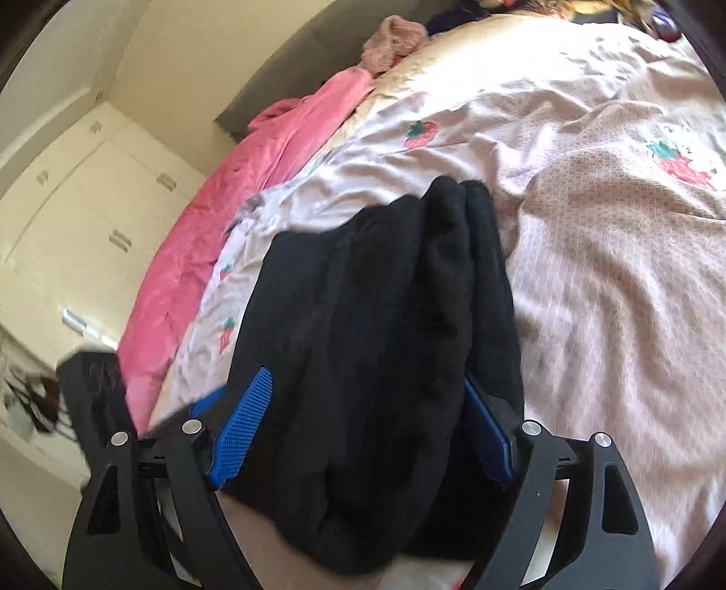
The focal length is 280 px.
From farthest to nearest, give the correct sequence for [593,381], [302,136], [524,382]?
1. [302,136]
2. [524,382]
3. [593,381]

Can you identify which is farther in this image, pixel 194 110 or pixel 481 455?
pixel 194 110

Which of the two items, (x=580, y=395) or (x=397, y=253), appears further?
(x=397, y=253)

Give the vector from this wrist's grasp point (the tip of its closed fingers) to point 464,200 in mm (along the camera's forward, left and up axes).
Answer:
(10, -56, 90)

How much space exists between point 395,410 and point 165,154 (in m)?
3.208

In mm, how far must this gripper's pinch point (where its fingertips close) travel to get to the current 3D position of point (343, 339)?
19

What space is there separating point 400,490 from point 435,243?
108mm

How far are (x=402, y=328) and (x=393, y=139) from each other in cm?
33.5

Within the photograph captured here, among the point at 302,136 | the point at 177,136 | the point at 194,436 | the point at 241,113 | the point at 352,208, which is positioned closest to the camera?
the point at 194,436

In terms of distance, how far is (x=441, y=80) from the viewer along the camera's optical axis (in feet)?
1.351

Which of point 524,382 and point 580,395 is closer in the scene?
point 580,395

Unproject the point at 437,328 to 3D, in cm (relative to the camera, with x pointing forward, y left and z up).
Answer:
(11.1, -3.1, -1.3)

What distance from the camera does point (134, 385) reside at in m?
0.600

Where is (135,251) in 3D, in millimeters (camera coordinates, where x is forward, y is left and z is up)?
(1733, 1869, 386)

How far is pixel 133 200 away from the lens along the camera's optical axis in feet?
5.750

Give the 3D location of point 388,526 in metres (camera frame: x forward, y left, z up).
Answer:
(0.081, -0.011, -0.089)

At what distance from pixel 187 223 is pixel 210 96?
168.7cm

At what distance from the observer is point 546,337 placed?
112mm

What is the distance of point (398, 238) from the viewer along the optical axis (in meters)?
0.134

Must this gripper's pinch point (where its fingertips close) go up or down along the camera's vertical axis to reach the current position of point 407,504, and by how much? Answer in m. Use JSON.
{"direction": "down", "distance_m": 0.041}

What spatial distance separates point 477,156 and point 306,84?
1929 mm

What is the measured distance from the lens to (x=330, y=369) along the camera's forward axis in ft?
0.419

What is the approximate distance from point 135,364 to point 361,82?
4.075 feet

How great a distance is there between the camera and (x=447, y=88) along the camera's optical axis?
0.352 meters

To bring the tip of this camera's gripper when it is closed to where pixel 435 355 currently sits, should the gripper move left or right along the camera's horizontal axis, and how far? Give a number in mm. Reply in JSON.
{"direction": "right", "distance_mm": 28}

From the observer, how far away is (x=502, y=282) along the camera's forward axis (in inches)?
4.71

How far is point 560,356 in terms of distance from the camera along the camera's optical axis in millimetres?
103
